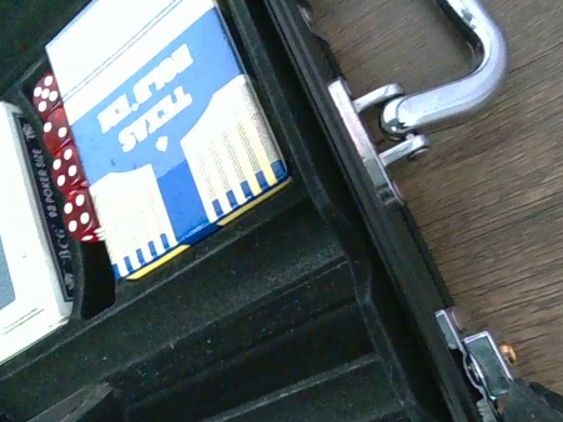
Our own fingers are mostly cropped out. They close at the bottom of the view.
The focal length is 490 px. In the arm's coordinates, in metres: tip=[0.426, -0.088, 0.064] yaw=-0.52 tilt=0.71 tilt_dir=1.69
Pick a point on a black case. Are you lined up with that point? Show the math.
Black case: pixel (287, 376)
Spot straight below the gripper: (381, 379)
Gap right in the image ≈ -0.029 m
Gap up in the image ≈ -0.002 m
Image right, in the arm's axes = (cos(yaw), sin(yaw)) = (cos(-0.52), sin(-0.52)) = (0.868, -0.497)
Image up, in the arm's axes = (-sin(yaw), cos(yaw)) = (0.497, 0.868)
Move = gap right × image right + gap up × image up = -0.029 × (0.868, -0.497) + (-0.002) × (0.497, 0.868) = (-0.026, 0.013) m
New position = tip + move = (0.426, -0.088) + (-0.026, 0.013) = (0.400, -0.075) m
Distance to move = √((-0.026)² + 0.013²) = 0.029 m
Lined up (within 0.02 m)? 0.029 ≥ 0.02, so no
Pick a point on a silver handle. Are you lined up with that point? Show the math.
Silver handle: pixel (451, 104)
Spot straight below the gripper: (381, 379)
Gap right in the image ≈ 0.023 m
Gap up in the image ≈ 0.067 m
Image right, in the arm's axes = (cos(yaw), sin(yaw)) = (cos(-0.52), sin(-0.52)) = (0.868, -0.497)
Image up, in the arm's axes = (-sin(yaw), cos(yaw)) = (0.497, 0.868)
Move = gap right × image right + gap up × image up = 0.023 × (0.868, -0.497) + 0.067 × (0.497, 0.868) = (0.053, 0.047) m
New position = tip + move = (0.426, -0.088) + (0.053, 0.047) = (0.479, -0.041) m
Distance to move = √(0.053² + 0.047²) = 0.071 m
Lined up (within 0.02 m)? 0.071 ≥ 0.02, so no
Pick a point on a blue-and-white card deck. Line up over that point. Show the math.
Blue-and-white card deck: pixel (176, 145)
Spot straight below the gripper: (381, 379)
Gap right in the image ≈ -0.052 m
Gap up in the image ≈ 0.065 m
Image right, in the arm's axes = (cos(yaw), sin(yaw)) = (cos(-0.52), sin(-0.52)) = (0.868, -0.497)
Image up, in the arm's axes = (-sin(yaw), cos(yaw)) = (0.497, 0.868)
Move = gap right × image right + gap up × image up = -0.052 × (0.868, -0.497) + 0.065 × (0.497, 0.868) = (-0.013, 0.082) m
New position = tip + move = (0.426, -0.088) + (-0.013, 0.082) = (0.413, -0.006) m
Distance to move = √((-0.013)² + 0.082²) = 0.083 m
Lined up before moving (within 0.02 m)? 0.083 ≥ 0.02, so no
